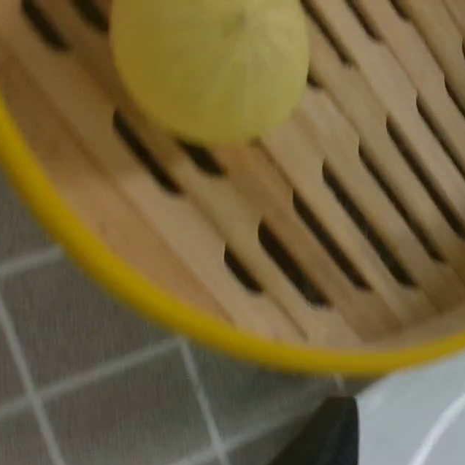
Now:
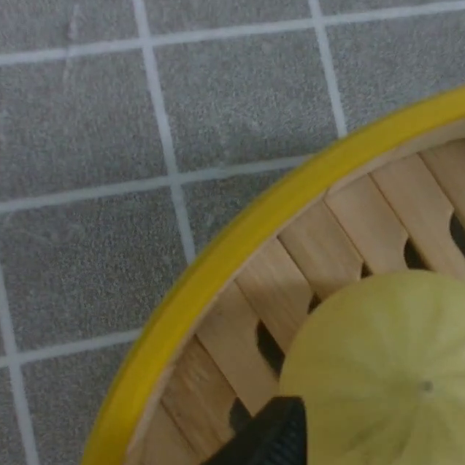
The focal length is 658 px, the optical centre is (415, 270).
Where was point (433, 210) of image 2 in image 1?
out of view
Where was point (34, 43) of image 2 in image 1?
out of view
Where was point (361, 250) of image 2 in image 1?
out of view
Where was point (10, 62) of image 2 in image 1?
out of view
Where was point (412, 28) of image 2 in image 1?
out of view
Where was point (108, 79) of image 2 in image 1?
out of view
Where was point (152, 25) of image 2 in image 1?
out of view
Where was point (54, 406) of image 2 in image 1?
out of view
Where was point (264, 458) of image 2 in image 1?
on the gripper
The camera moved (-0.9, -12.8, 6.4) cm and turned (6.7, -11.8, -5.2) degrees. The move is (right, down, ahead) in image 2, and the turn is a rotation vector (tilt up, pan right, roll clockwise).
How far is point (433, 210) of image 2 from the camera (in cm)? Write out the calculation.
In image 1: out of view, so can't triangulate
Depth ≈ 18.1 cm
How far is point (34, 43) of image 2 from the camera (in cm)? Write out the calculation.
In image 1: out of view, so can't triangulate
Depth ≈ 18.9 cm
